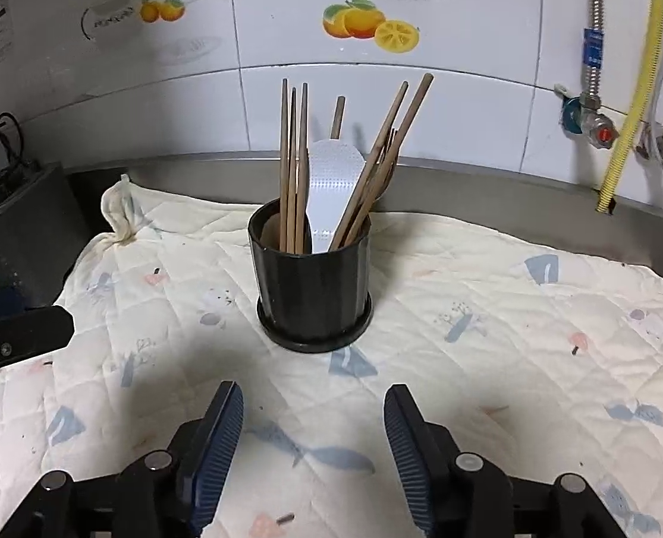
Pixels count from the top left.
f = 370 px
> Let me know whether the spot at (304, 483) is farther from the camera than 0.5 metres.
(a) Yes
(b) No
(b)
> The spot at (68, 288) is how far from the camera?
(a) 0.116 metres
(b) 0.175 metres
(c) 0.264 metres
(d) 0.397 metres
(d)
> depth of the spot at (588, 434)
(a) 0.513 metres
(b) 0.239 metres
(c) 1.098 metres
(b)
